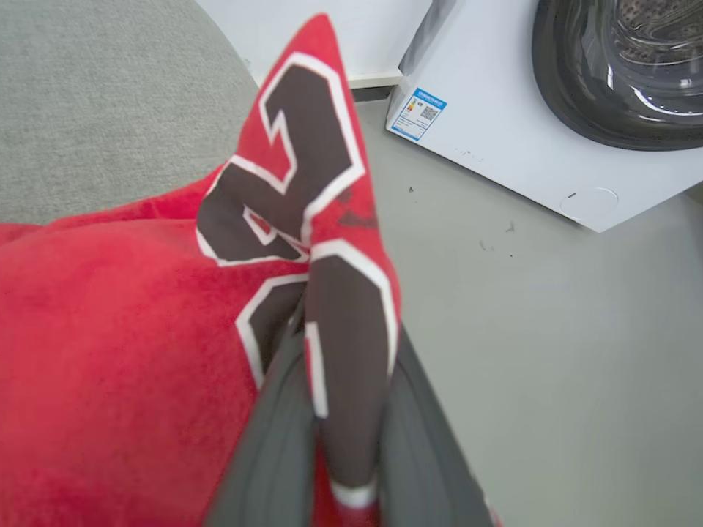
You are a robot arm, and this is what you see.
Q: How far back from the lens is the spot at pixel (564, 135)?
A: 74.7 centimeters.
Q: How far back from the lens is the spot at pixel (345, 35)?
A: 64.8 centimeters.
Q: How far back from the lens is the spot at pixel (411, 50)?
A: 75.0 centimeters.
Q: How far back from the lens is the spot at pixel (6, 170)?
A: 14.4 centimeters.
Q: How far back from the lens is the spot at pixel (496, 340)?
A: 68.8 centimeters.
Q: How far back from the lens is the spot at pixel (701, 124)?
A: 59.9 centimeters.
